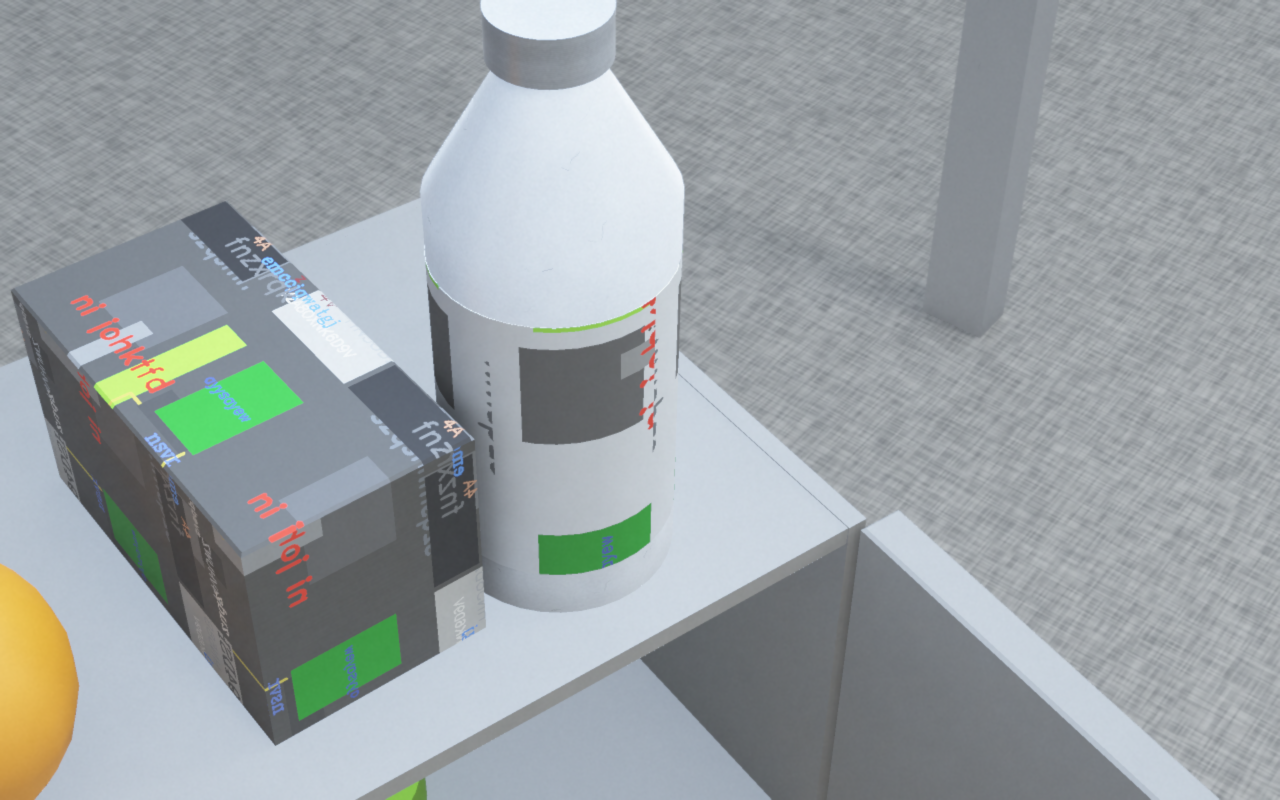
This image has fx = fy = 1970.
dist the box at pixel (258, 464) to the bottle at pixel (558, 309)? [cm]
8.1 cm
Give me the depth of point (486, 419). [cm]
48.6 cm
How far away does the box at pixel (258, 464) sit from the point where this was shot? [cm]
46.8 cm
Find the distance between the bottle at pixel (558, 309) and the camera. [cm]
45.7 cm
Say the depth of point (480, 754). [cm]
67.9 cm
